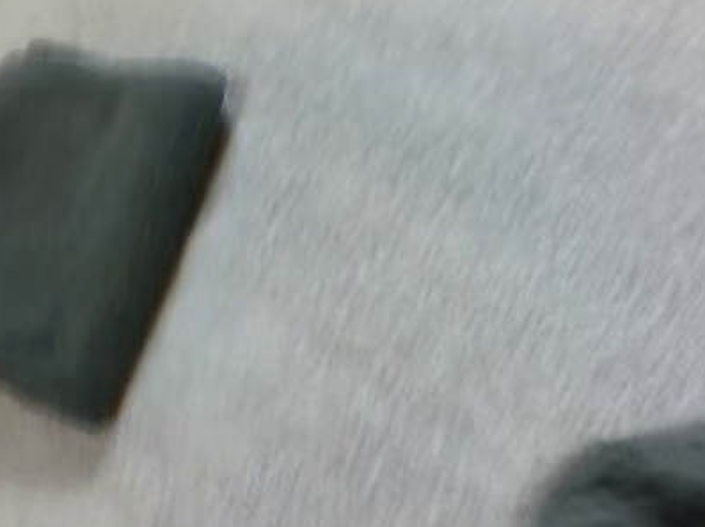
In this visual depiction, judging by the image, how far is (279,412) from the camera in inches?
15.20

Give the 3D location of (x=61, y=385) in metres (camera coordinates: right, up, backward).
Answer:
(-0.111, -0.047, -0.413)

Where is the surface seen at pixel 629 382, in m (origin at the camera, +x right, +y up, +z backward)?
(0.084, -0.036, -0.325)

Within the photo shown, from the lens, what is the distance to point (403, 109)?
0.399 meters

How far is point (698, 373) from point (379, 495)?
0.111 m

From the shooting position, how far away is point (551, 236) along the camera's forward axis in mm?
353

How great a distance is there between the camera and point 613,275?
0.339m

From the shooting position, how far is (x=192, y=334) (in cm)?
41.7

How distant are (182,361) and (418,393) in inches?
4.08

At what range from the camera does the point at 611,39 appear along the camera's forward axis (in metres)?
0.364

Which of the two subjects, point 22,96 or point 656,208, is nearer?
point 656,208

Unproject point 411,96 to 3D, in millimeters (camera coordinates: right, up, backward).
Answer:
(21, 61, -399)

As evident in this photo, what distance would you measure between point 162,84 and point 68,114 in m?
0.039

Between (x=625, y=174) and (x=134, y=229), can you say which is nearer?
(x=625, y=174)

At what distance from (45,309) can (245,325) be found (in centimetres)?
7.9

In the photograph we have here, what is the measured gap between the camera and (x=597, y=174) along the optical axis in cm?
35.2

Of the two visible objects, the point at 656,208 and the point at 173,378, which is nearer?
the point at 656,208

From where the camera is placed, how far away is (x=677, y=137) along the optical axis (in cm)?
34.2

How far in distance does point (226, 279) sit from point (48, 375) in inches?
3.00

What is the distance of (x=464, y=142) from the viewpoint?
38.1 centimetres

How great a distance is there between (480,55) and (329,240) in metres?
0.085
